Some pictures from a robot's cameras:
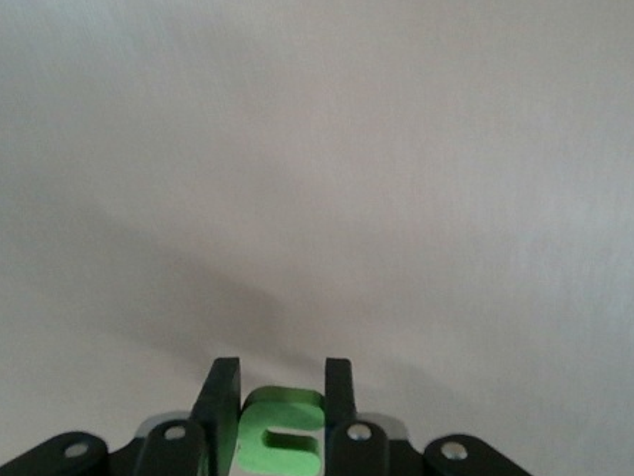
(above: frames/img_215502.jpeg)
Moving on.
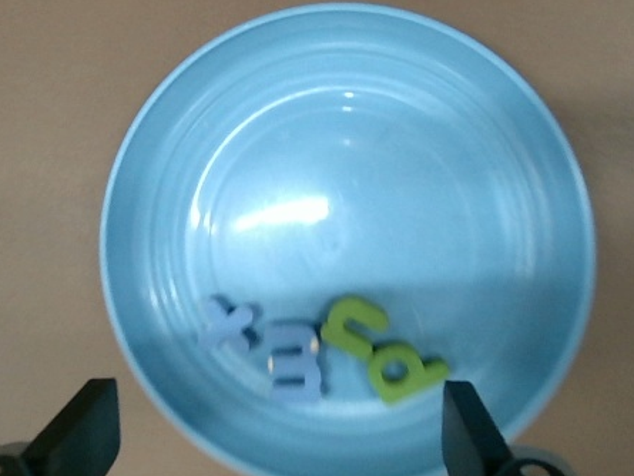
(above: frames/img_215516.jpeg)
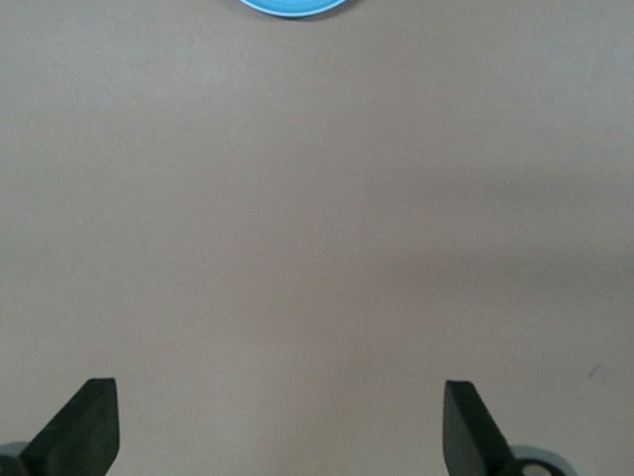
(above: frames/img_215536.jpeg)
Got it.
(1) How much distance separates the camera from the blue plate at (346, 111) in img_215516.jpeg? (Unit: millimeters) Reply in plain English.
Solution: Somewhere near 235 mm.
